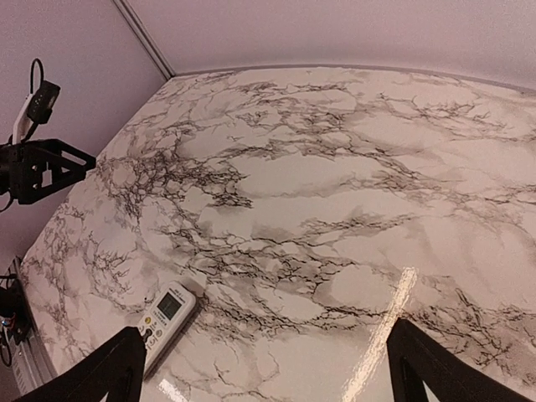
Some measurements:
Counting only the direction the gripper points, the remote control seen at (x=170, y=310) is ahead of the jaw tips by 6 in.
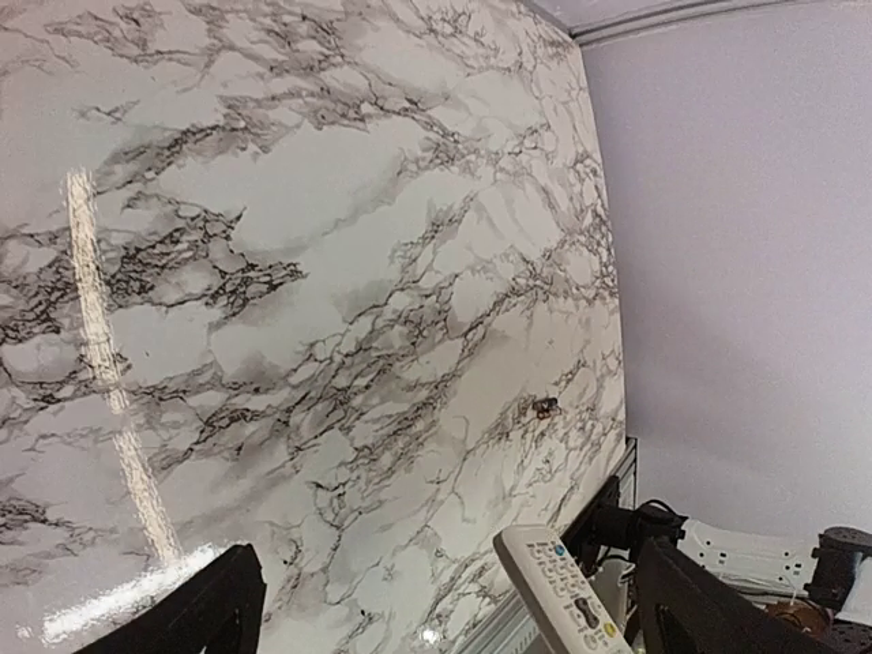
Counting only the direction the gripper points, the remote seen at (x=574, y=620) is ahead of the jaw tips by 2 in.
